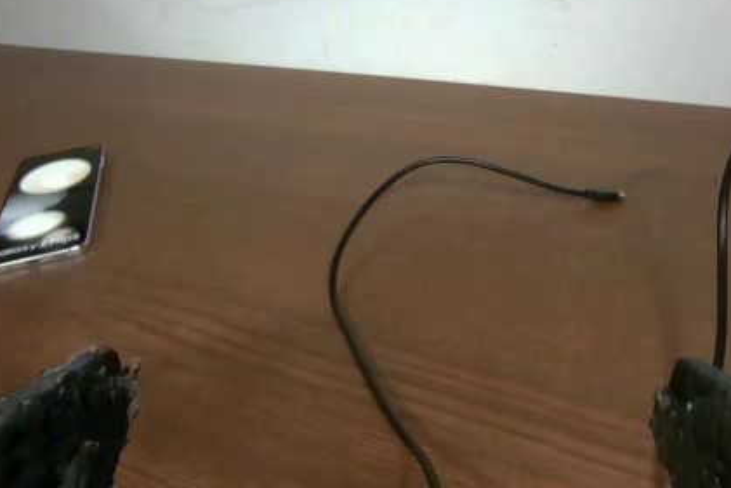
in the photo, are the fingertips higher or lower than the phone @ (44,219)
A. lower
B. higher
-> A. lower
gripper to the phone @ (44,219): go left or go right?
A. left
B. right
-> A. left
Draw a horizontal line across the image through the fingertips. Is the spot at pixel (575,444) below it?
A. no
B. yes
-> B. yes
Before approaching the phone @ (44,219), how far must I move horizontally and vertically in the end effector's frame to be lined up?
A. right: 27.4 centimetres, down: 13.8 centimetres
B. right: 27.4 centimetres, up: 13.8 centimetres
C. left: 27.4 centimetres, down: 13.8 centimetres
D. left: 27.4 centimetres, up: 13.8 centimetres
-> C. left: 27.4 centimetres, down: 13.8 centimetres
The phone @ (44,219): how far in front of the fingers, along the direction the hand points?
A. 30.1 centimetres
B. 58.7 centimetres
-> A. 30.1 centimetres
